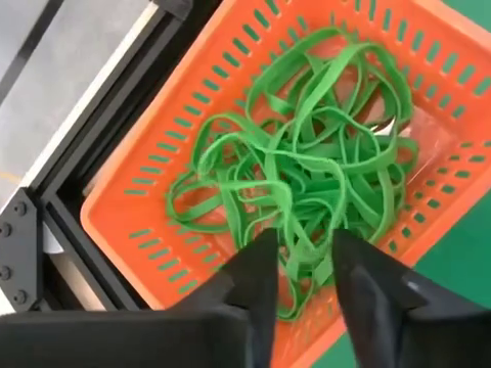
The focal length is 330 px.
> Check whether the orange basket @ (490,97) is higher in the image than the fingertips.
Yes.
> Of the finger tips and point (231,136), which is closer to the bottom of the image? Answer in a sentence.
The finger tips are nearer the bottom of the image than point (231,136).
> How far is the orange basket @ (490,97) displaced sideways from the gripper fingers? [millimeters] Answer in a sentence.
Measured left/right from the fingertips, the orange basket @ (490,97) sits 64 mm to the right.
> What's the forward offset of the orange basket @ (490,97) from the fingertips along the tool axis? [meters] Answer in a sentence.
The along-axis distance from the fingertips to the orange basket @ (490,97) works out to 0.019 m.
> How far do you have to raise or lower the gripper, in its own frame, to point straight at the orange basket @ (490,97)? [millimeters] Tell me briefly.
Move 46 mm up.
